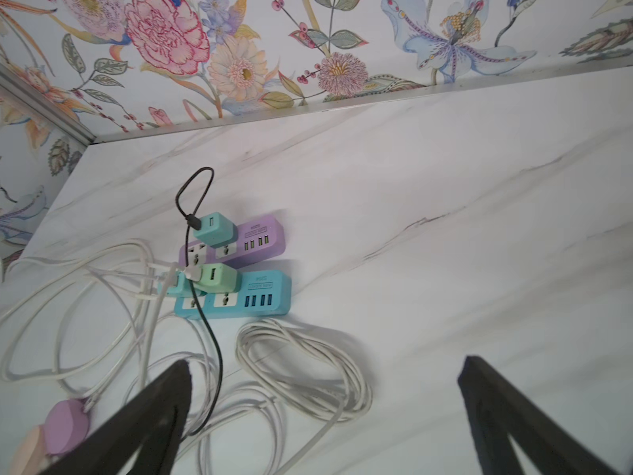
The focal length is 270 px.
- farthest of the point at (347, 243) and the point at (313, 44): point at (313, 44)
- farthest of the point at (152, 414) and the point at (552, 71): point at (552, 71)
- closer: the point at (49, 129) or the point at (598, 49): point at (598, 49)
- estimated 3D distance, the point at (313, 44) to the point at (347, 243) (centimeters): 31.1
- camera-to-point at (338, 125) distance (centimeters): 46.0
